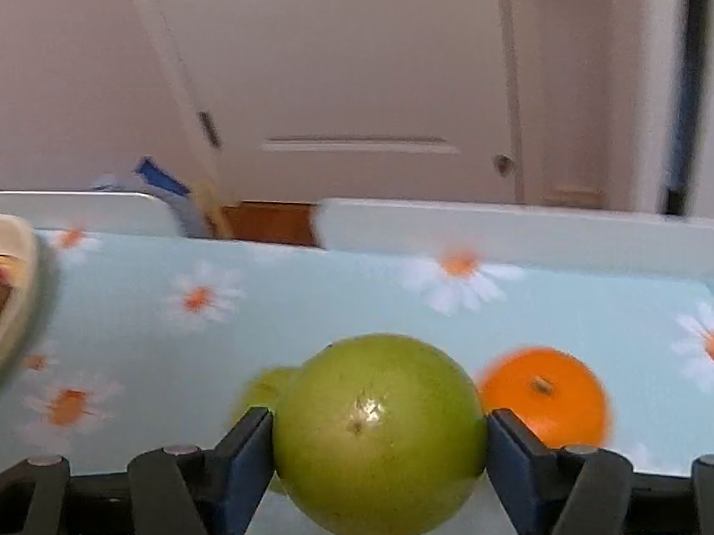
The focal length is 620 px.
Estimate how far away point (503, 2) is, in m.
1.07
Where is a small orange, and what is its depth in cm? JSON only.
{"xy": [554, 394], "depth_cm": 22.5}
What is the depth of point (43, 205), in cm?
42.3
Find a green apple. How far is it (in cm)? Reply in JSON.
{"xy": [378, 424], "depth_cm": 11.7}
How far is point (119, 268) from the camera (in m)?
0.40
